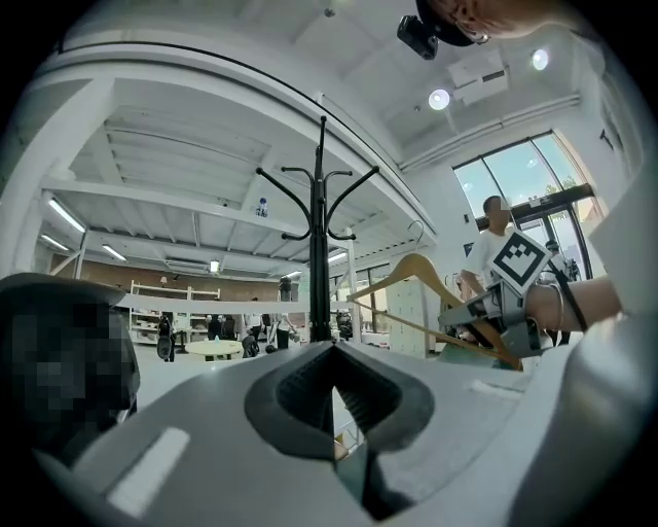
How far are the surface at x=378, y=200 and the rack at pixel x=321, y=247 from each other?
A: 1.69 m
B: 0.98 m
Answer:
A
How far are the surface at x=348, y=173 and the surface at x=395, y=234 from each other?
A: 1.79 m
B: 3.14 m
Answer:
B
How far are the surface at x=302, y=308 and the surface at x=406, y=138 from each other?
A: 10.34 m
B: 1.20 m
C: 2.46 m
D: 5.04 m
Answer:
D
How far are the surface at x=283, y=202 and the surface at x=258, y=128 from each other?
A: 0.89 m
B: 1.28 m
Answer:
B
